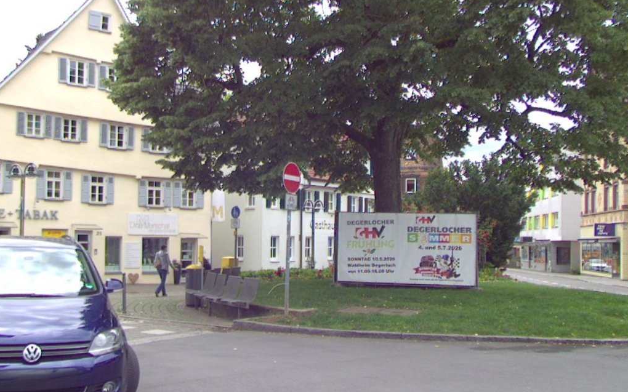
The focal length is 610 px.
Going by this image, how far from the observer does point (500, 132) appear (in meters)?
16.1

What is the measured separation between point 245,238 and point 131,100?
59.2 feet

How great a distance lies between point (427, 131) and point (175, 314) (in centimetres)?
1424

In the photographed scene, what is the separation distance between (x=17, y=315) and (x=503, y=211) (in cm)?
3053

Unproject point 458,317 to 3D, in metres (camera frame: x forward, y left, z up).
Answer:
(11.20, -2.49, -2.06)

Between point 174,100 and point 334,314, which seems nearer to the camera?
point 334,314

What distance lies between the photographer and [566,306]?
485 inches

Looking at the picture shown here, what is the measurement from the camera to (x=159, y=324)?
38.1 ft

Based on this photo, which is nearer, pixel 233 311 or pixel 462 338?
pixel 462 338

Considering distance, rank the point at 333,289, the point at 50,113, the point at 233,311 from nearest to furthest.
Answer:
the point at 233,311
the point at 333,289
the point at 50,113

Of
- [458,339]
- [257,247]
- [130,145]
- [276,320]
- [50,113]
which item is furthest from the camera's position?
[257,247]

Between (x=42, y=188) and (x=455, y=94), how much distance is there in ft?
64.2

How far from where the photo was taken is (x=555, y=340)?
10.1 meters

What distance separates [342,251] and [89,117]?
1553 centimetres

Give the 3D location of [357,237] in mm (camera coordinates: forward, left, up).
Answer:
(16215, -1083, -1055)

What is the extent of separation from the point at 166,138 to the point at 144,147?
1389cm

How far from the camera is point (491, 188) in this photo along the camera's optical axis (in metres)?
32.0

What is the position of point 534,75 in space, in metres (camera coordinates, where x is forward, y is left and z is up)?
(12.21, -3.98, 2.12)

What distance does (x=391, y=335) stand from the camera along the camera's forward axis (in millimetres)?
10333

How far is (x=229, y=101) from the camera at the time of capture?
48.4 feet

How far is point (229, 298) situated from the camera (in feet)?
40.9

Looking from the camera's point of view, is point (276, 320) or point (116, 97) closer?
point (276, 320)

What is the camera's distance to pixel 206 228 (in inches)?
1187
